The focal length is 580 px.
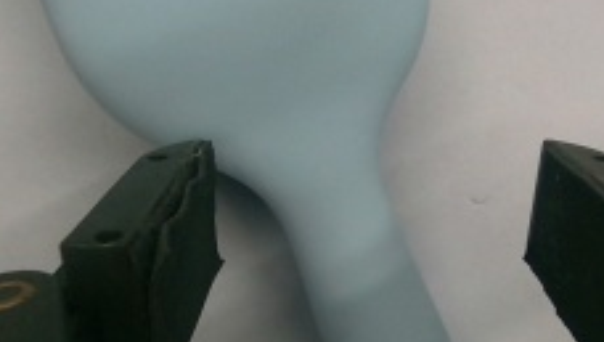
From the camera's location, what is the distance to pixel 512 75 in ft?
0.472

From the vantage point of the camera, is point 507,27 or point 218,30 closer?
point 218,30

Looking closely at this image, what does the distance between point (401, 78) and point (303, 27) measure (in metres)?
0.020

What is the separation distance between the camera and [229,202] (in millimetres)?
135

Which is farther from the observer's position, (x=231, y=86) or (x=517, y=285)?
(x=517, y=285)

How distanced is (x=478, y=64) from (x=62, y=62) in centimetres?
10.0

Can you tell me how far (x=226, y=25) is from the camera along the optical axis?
0.101 meters

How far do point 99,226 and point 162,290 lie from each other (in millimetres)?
12

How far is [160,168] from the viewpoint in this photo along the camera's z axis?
0.092 meters

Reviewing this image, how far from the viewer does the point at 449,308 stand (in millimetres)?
130

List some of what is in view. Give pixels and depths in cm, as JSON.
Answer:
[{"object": "handle", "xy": [382, 340], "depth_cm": 9.8}]

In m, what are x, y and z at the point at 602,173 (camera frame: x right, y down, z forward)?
(0.048, 0.000, 0.088)

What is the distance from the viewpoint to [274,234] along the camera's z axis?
0.134m

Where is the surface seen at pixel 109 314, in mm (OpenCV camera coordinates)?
(-24, 18, 74)

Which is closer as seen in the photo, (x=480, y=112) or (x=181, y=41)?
(x=181, y=41)

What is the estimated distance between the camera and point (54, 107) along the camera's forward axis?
0.458ft

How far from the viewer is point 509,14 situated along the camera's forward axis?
0.148m

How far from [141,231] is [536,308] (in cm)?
9.7
